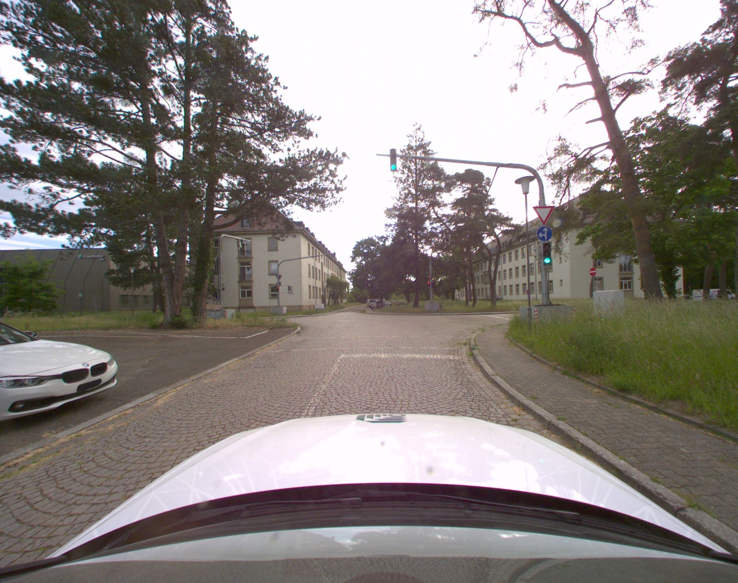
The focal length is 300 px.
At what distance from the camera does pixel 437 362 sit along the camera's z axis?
23.9 ft

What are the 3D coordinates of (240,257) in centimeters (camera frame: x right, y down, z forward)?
(-1883, -492, 4544)

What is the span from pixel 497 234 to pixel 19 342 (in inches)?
1265

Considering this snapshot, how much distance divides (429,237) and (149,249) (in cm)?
3566

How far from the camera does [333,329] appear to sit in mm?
15883

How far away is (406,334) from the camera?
13.2 m

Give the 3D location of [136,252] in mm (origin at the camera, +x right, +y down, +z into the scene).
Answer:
(-26676, -4360, 35714)

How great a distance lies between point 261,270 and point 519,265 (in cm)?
4903

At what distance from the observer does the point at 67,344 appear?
16.4 feet

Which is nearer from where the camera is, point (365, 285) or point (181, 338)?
point (181, 338)

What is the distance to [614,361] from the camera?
4.93 metres

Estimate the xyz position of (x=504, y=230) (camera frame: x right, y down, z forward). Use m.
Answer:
(13.66, -6.02, 30.25)

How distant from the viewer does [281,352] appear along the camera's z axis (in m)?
9.38

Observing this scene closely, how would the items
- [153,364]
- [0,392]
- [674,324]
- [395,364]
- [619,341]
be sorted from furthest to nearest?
[153,364], [395,364], [619,341], [674,324], [0,392]

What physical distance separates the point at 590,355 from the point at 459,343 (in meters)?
5.53

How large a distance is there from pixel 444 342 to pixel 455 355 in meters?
2.33

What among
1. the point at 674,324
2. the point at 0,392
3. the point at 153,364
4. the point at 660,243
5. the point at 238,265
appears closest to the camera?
the point at 0,392

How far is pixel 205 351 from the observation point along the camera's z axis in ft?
31.3

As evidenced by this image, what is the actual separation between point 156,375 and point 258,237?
41.8m

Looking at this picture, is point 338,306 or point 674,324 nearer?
point 674,324

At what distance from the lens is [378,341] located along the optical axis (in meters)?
10.7

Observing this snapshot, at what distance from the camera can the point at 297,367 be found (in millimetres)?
6992

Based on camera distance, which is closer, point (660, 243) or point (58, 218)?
point (58, 218)
